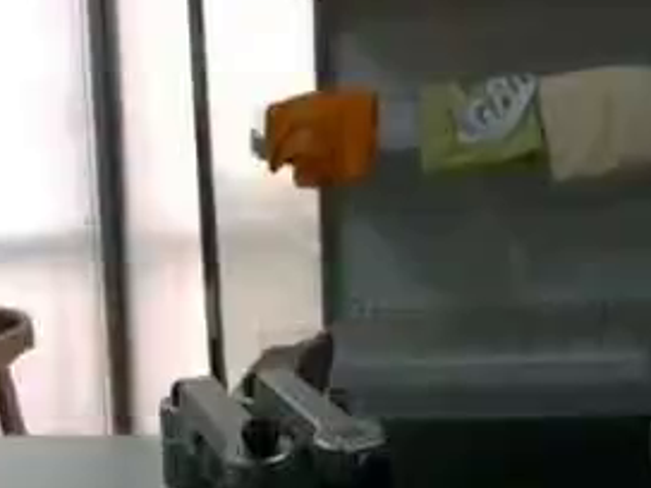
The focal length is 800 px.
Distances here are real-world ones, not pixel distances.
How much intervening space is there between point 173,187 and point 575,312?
3.596ft

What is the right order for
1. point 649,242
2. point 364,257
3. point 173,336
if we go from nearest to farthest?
point 649,242 < point 364,257 < point 173,336

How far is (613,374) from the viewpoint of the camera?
1101 millimetres

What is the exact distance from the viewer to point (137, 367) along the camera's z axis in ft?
7.09

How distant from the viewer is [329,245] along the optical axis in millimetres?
1658

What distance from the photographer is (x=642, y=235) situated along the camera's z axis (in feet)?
4.70

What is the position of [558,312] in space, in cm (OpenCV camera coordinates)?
(43.2, 12.7, 143.2)

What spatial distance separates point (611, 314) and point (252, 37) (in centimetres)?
78.9

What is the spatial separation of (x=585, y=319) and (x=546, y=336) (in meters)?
0.12

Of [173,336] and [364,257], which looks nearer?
[364,257]

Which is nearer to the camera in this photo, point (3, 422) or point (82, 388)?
point (3, 422)

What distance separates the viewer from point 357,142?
1.23 metres

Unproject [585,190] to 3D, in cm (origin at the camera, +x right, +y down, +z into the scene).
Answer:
(49.9, -10.2, 146.6)

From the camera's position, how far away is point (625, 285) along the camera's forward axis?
145.4 centimetres

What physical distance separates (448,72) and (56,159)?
3.781ft

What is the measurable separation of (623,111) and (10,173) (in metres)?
1.74

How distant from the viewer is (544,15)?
1.49 m

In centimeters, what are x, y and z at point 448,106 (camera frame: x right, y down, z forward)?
(18.8, -20.9, 118.5)

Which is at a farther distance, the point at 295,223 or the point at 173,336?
the point at 173,336

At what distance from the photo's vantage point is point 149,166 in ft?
6.91

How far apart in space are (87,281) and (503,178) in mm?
1202

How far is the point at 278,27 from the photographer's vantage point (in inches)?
57.64

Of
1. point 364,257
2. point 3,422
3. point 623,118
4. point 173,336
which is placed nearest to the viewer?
point 623,118
